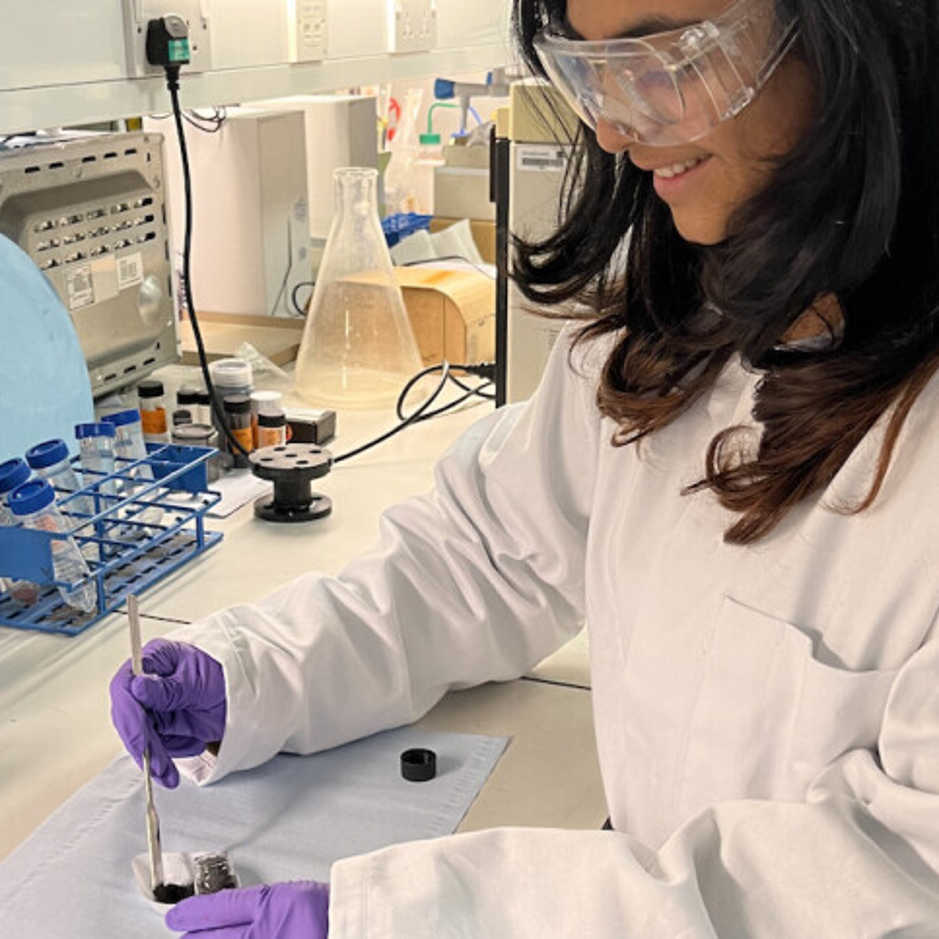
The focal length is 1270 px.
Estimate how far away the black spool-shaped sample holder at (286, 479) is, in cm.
159.3
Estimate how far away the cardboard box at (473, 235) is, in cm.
288.1
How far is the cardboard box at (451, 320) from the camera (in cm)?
224.4
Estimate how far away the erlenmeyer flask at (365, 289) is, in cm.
206.1
